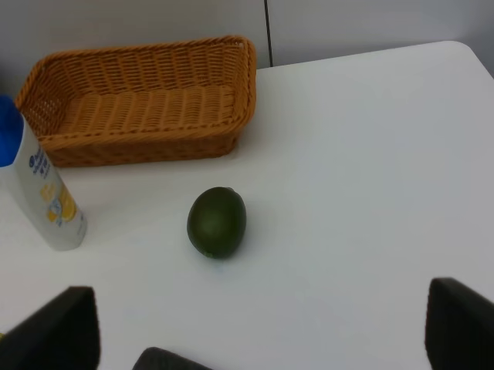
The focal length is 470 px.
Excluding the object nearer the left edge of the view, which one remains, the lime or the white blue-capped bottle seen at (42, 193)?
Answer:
The lime.
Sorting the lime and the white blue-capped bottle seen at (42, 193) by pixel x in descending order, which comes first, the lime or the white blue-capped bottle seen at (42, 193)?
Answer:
The lime.
